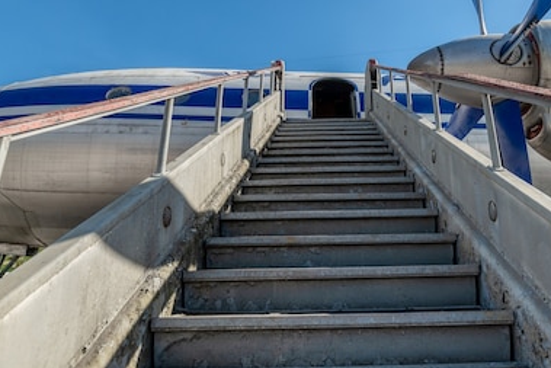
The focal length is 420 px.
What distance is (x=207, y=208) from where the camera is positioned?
313 centimetres

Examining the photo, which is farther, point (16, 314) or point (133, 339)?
point (133, 339)

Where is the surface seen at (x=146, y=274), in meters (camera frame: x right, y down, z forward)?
(-0.63, 0.45, 2.26)

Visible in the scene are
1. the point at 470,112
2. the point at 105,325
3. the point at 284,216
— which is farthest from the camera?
the point at 470,112

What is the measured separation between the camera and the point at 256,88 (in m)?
8.83

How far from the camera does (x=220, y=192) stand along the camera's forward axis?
3516 mm

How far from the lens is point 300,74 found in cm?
965

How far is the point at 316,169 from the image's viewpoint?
4.27m

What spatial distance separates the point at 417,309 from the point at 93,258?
1.58 metres

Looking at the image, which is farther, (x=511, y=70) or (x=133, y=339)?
(x=511, y=70)

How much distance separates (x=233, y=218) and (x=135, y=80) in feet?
21.4

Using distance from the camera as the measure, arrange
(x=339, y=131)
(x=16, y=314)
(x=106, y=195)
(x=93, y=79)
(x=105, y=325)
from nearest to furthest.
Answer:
(x=16, y=314)
(x=105, y=325)
(x=339, y=131)
(x=106, y=195)
(x=93, y=79)

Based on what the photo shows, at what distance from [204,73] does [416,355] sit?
27.4 feet

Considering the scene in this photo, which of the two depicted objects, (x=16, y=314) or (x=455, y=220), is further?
(x=455, y=220)

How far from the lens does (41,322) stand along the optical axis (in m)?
1.55

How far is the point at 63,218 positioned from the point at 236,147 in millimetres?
4751

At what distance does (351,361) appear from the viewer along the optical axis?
1.91m

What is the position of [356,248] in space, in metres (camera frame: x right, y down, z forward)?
(0.54, 0.42, 2.68)

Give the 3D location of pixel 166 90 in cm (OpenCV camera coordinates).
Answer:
(-63, -56, 266)

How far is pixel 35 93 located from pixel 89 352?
27.3 ft

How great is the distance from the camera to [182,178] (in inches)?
112

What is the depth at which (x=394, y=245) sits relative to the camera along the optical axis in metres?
2.62

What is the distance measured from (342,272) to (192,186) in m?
1.25
